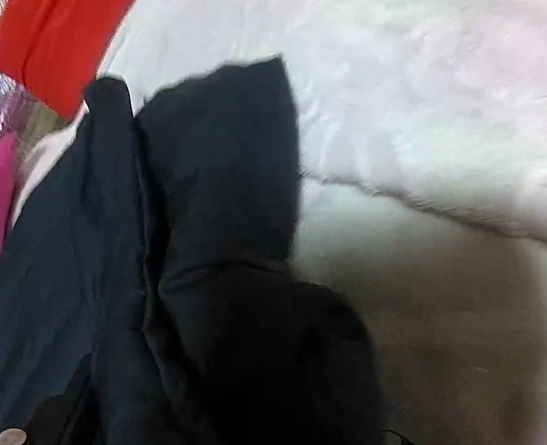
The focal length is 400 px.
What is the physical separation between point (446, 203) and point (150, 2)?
1.668ft

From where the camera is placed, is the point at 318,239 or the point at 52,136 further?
the point at 52,136

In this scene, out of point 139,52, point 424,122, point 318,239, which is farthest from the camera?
point 139,52

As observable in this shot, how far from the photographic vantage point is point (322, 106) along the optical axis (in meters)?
0.15

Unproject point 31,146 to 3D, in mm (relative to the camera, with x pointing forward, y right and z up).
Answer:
(910, -642, 223)

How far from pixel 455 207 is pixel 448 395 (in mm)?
49

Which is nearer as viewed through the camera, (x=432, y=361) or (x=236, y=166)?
(x=432, y=361)

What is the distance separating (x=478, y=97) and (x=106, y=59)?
1.940ft

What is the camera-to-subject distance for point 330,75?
15.5 centimetres

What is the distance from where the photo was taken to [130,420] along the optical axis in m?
0.08

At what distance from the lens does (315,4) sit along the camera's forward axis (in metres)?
0.18

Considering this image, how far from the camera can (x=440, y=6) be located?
0.12m

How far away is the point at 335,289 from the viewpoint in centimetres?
12.6

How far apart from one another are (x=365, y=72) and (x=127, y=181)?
4.18 inches

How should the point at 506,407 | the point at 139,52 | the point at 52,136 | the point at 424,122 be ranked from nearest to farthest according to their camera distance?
the point at 506,407
the point at 424,122
the point at 139,52
the point at 52,136

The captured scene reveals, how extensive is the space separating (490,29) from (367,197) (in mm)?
75

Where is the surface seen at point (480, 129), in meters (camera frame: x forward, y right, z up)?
(0.099, 0.060, 0.027)

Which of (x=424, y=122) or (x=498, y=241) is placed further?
(x=424, y=122)

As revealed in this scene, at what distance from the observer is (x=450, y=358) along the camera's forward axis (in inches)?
3.62

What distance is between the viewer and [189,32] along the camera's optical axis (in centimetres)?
30.1

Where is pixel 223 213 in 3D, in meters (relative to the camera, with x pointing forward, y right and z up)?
(0.137, -0.017, 0.003)

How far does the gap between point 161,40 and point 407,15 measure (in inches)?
11.42

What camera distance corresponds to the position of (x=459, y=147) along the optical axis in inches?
4.08
